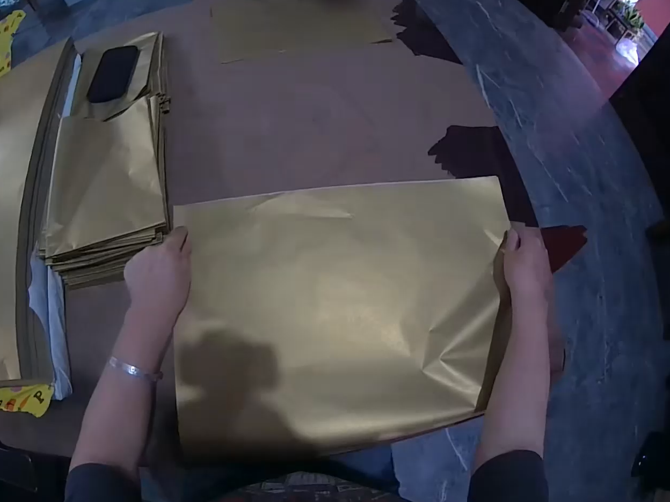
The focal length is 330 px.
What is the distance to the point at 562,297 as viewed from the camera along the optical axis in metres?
0.93

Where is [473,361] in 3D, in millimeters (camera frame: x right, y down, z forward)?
(190, 143, 398)

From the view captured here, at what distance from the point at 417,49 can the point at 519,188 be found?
34.8 centimetres

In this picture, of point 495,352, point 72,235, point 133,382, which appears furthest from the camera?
point 495,352

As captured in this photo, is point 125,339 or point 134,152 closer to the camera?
point 125,339

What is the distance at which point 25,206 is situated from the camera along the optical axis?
0.30 m

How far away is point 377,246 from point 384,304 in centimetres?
7.8

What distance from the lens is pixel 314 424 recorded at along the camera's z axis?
0.34 meters

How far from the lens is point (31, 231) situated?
1.015ft

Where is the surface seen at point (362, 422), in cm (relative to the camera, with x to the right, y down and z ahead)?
(3.9, 19.9, 34.9)

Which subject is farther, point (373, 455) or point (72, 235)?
point (373, 455)

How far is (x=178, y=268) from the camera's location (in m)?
0.34

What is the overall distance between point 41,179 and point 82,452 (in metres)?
0.40

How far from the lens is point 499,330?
40.1 cm

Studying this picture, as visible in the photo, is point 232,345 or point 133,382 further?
point 232,345

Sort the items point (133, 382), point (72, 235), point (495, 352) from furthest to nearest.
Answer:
1. point (495, 352)
2. point (72, 235)
3. point (133, 382)

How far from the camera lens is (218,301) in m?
0.38

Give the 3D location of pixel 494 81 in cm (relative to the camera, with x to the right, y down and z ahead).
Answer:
(82.8, -83.8, 135.1)

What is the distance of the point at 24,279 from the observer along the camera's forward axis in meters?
0.28

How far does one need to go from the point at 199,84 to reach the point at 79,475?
1.976 ft

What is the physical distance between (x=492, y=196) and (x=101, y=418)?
60.1 cm

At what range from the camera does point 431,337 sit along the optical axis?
40.8 centimetres

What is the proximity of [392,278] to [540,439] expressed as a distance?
0.937ft
